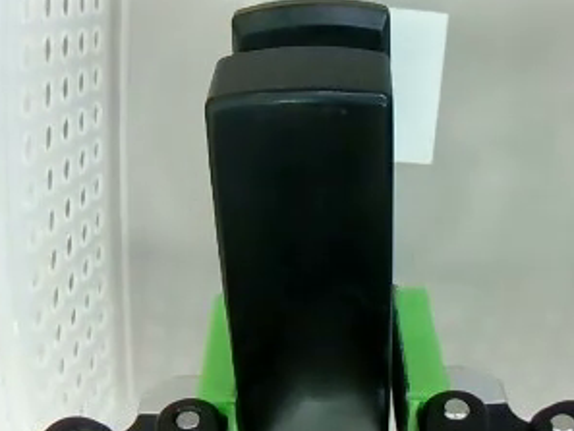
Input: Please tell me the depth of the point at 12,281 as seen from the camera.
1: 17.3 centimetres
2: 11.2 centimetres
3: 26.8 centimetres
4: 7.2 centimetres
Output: 1
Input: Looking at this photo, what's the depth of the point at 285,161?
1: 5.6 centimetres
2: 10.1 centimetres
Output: 2
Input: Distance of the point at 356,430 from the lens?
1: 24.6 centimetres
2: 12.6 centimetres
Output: 2
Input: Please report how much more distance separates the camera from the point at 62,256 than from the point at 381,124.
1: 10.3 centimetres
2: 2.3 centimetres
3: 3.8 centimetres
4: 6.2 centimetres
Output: 1
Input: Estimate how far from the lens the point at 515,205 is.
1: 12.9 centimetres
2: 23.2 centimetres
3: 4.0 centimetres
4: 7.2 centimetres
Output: 2
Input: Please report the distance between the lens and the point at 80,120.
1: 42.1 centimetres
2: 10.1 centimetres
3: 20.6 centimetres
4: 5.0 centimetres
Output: 3
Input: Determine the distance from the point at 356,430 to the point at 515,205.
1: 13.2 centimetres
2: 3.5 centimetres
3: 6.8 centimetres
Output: 1
